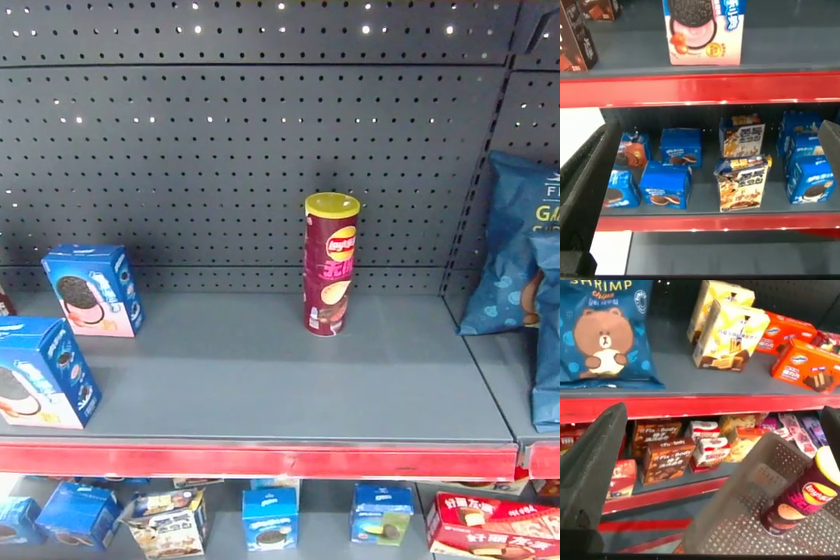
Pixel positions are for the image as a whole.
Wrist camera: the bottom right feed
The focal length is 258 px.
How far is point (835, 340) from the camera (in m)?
0.68
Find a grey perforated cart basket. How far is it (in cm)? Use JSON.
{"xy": [727, 513], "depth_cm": 47.2}
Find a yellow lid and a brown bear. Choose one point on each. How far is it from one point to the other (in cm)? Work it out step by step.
Yellow lid: at (829, 467), depth ≈ 35.7 cm
Brown bear: at (596, 331), depth ≈ 35.2 cm
Gap in the image plane ≈ 37.2 cm
Depth gap = 35.7 − 35.2 = 0.5 cm
Straight-line distance = √(gap in the image plane² + depth gap²) = √(37.2² + 0.5²) = 37.2 cm
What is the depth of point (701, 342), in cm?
50.7
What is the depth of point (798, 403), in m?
0.61
